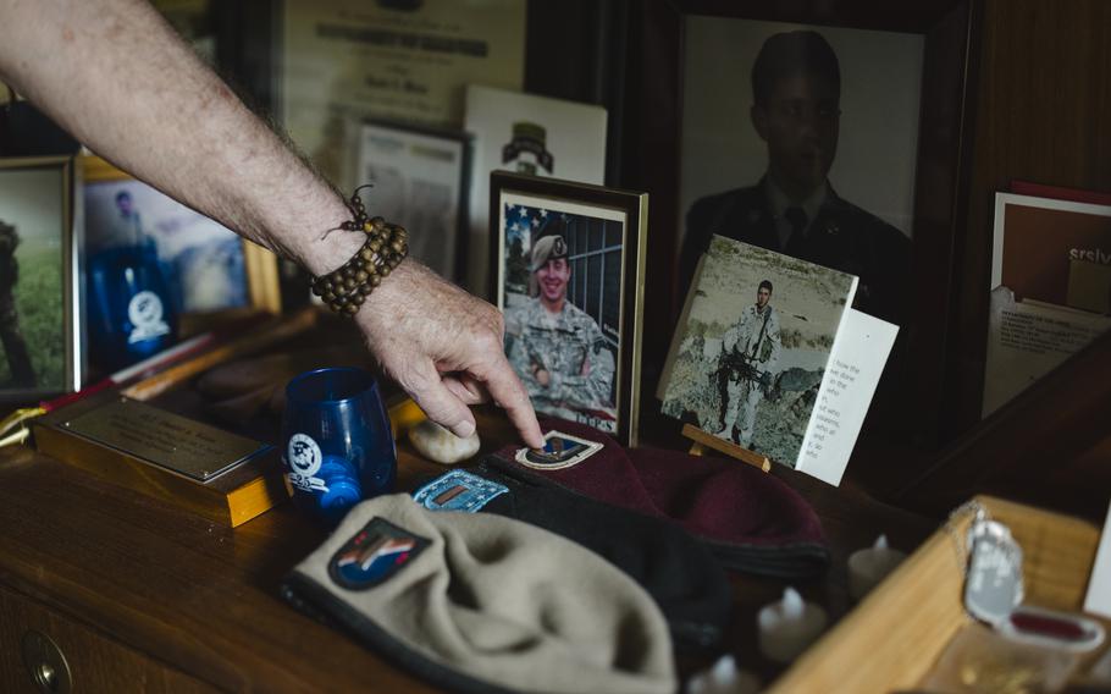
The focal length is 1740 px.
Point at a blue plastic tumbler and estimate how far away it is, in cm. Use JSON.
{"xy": [336, 441], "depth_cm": 110.2}
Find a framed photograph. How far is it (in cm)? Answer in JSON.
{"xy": [573, 296], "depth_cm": 122.9}
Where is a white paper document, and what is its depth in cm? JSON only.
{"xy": [845, 395], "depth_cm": 112.5}
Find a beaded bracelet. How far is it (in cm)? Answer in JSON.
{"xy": [363, 262], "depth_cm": 111.9}
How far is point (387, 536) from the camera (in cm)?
103.9
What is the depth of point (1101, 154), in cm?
109.6
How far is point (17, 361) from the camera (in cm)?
132.5
